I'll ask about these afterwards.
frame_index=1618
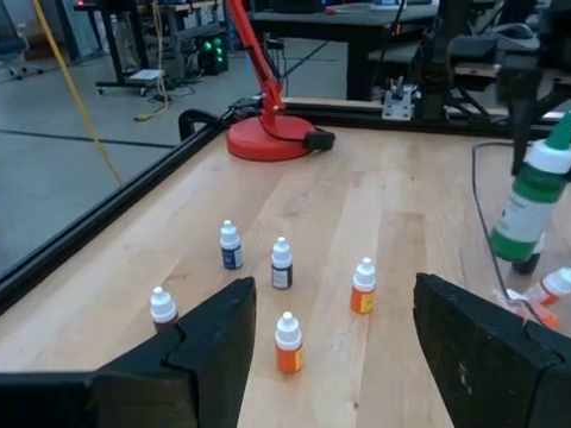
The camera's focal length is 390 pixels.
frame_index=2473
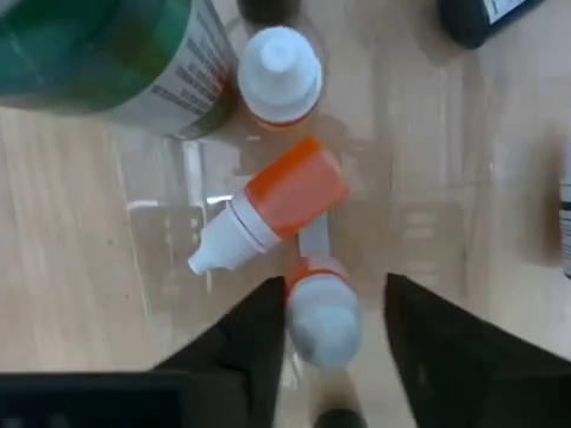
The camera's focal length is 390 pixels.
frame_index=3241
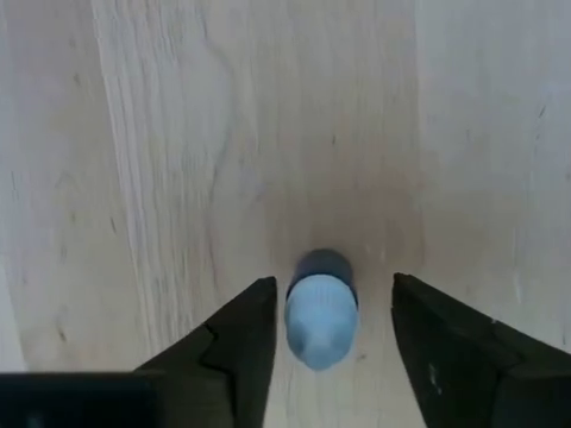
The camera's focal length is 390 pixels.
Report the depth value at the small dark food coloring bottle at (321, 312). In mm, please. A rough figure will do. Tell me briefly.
Somewhere near 82 mm.
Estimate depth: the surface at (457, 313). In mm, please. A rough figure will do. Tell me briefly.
Around 77 mm.
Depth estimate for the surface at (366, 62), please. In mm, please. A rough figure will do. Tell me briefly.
Maybe 99 mm.
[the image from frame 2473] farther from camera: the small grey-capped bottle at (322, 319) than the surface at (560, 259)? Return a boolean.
false
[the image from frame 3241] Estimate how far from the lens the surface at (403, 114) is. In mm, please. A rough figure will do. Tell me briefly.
Roughly 100 mm.
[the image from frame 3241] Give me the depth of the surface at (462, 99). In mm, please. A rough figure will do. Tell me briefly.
Looks like 98 mm.
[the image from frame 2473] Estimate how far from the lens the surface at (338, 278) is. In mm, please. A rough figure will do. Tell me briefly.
Depth: 93 mm.
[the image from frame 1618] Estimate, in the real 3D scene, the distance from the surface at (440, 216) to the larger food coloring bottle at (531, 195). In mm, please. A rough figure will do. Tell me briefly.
Around 149 mm, point to point.
